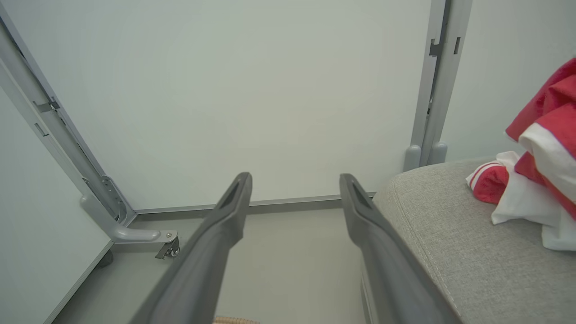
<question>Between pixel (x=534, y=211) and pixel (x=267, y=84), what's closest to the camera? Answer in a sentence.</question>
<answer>Pixel (x=534, y=211) is in front.</answer>
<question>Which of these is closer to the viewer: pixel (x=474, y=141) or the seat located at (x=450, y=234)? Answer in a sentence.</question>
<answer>Pretty sure it's the seat located at (x=450, y=234).</answer>
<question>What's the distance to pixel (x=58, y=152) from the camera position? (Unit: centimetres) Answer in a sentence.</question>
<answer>It's roughly 54.8 cm from the lens.</answer>
